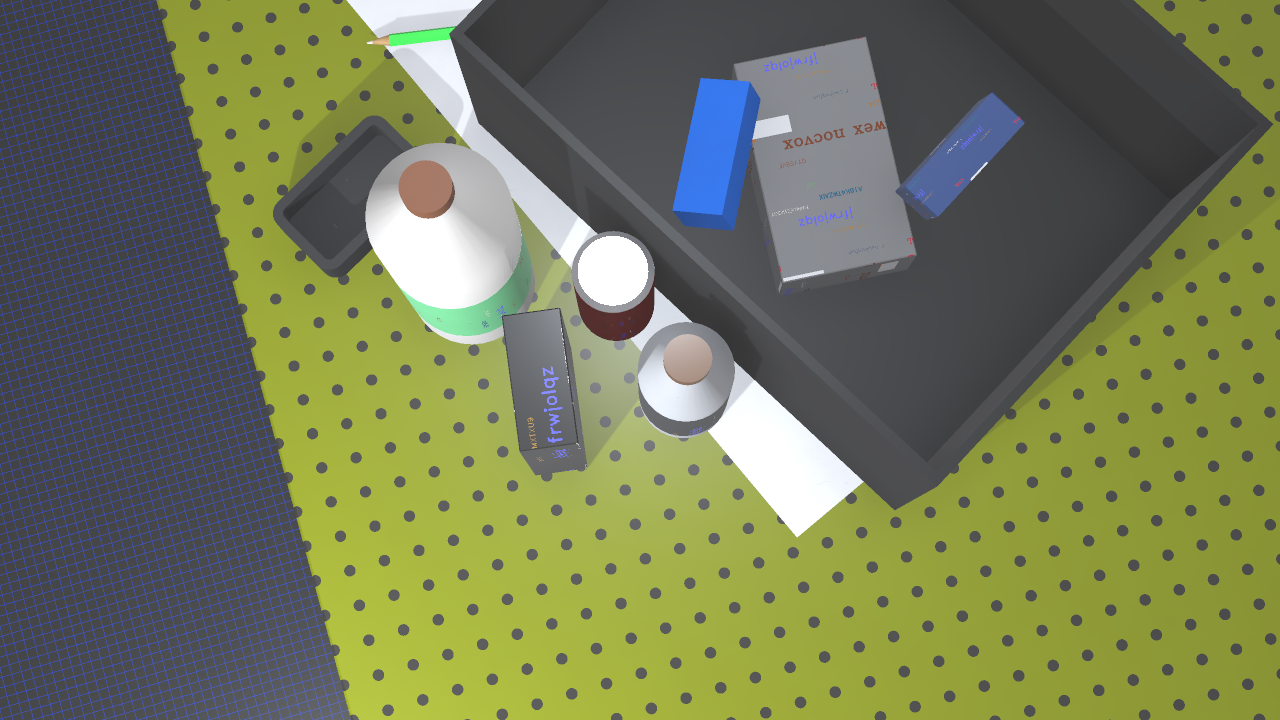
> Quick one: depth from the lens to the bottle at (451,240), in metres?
About 1.21 m.
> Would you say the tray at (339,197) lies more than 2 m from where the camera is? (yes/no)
No
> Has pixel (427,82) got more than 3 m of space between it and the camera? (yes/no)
No
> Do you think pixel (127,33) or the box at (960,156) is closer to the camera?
The box at (960,156) is closest.
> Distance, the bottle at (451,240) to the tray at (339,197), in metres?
That's roughly 0.30 m.
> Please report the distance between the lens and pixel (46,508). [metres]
Roughly 2.15 m.
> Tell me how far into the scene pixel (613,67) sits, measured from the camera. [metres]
Roughly 1.50 m from the viewpoint.
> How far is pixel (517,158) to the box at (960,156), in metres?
It comes to 0.32 m.
